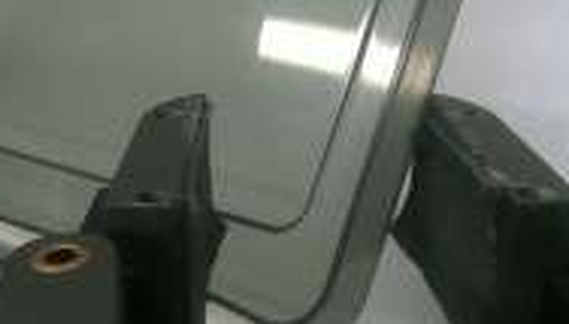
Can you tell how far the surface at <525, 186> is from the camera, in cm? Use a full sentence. The surface at <525, 186> has a depth from the camera of 7.5 cm.
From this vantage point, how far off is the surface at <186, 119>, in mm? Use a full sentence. From the viewpoint of this photo, the surface at <186, 119> is 99 mm away.
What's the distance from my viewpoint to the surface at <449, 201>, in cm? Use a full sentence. The surface at <449, 201> appears at a camera distance of 9.0 cm.
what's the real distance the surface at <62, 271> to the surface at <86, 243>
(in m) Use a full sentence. The real-world distance between the surface at <62, 271> and the surface at <86, 243> is approximately 0.005 m.
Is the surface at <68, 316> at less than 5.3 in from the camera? Yes.
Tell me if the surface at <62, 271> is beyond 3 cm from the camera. Yes.
